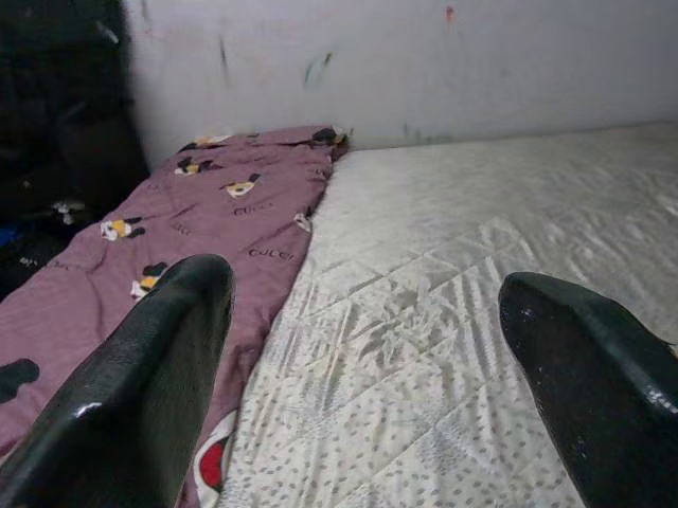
- Let me know whether pixel <88, 272> is farther from the camera than 220 cm.
- Nope.
- Check which of pixel <540, 367> and pixel <621, 291> is farther from the camera.
- Pixel <621, 291>.
- Ranking pixel <316, 400> and pixel <245, 220> by distance from the camera, which comes out farther?
- Pixel <245, 220>.
- Report the point-to-point distance between pixel <245, 220> and pixel <540, 367>.
- 98.6 cm.
- Compute the depth of pixel <247, 458> in camera coordinates.
- 50.8 cm.
- Depth estimate for pixel <295, 323>, please.
- 71.3 cm.
- How far is pixel <295, 323> to pixel <621, 291>?
- 52.2 cm.
